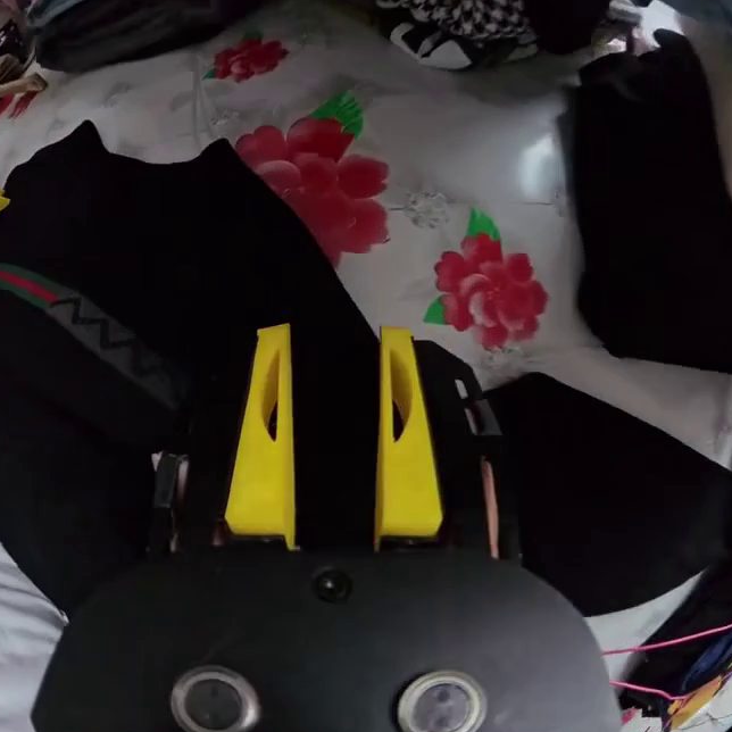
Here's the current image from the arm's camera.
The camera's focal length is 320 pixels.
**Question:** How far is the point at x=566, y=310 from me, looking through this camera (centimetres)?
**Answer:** 20.0

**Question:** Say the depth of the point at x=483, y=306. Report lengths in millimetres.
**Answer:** 201

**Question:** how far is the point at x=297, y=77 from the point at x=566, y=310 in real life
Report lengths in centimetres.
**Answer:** 28.6

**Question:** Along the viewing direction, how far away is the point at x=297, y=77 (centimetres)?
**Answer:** 20.0

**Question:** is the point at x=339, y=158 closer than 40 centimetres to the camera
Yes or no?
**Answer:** yes

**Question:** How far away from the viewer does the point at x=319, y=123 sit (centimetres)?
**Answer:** 20.0

